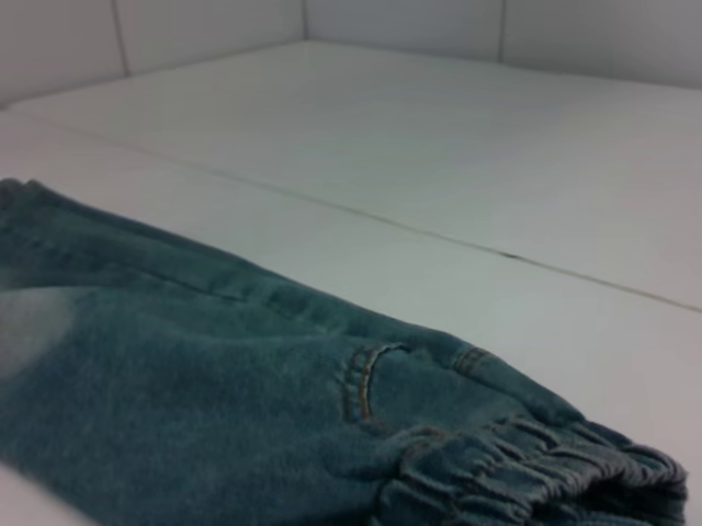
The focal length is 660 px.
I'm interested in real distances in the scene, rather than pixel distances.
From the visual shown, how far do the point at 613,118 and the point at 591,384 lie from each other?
50.9 cm

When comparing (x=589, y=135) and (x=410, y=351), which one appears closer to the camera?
(x=410, y=351)

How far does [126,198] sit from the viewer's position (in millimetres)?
556

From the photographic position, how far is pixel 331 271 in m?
0.435

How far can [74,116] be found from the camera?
31.12 inches

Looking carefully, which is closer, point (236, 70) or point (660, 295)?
point (660, 295)

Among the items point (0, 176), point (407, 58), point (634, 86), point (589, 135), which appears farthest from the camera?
point (407, 58)

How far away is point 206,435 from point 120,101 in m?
0.687

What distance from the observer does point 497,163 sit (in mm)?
621

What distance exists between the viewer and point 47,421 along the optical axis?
0.292 metres

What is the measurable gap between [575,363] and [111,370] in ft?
0.744

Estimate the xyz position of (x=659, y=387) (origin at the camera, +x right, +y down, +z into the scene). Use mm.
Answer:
(146, 59, 324)

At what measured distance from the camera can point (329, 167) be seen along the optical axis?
62.1 centimetres

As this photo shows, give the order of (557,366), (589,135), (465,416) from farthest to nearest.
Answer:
(589,135) → (557,366) → (465,416)

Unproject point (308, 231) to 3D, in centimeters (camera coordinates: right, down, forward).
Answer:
(-3.7, -2.5, 49.3)

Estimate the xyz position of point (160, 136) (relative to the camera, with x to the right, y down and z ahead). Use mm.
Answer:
(-212, -138, 717)

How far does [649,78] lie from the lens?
899 mm

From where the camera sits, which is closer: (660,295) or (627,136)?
(660,295)

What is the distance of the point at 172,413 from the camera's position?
283 mm

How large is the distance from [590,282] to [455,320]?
10.0 centimetres

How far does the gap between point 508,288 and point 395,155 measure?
271mm

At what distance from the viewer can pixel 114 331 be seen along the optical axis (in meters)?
0.320

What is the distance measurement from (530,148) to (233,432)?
0.484m
